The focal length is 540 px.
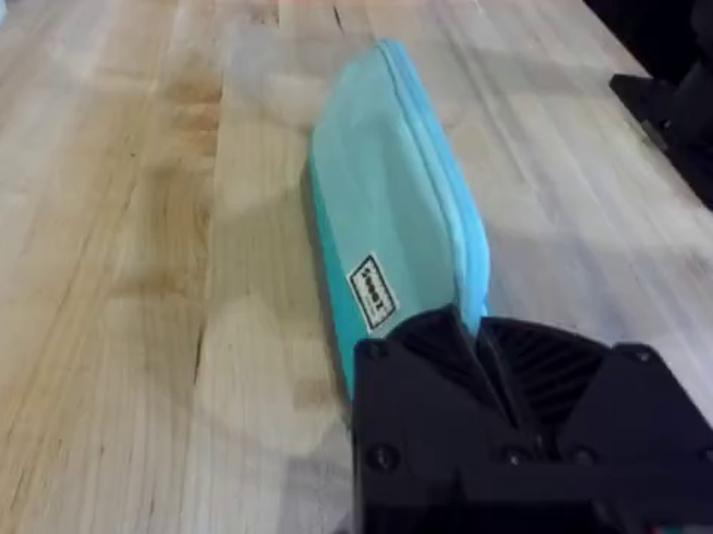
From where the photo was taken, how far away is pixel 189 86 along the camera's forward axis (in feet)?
1.33

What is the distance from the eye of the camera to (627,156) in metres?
0.47

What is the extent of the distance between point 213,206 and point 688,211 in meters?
0.36

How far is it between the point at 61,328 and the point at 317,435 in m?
0.13

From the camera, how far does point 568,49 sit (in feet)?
1.98

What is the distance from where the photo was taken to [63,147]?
33.1cm

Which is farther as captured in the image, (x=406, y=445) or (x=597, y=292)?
(x=597, y=292)

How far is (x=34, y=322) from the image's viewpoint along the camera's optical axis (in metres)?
0.25

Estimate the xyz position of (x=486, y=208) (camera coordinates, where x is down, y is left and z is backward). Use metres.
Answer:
(-0.041, -0.090, -0.377)

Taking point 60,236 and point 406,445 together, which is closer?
point 406,445

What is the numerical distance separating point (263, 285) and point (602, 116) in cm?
38.5

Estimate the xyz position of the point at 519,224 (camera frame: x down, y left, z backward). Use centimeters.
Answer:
(-2.9, -11.1, -37.2)

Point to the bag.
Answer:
(394, 193)

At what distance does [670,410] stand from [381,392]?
0.06m

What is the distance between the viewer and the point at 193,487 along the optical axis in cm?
21.4

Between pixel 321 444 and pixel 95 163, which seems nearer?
pixel 321 444

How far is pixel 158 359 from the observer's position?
9.76 inches

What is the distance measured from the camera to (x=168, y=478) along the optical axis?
0.703 ft
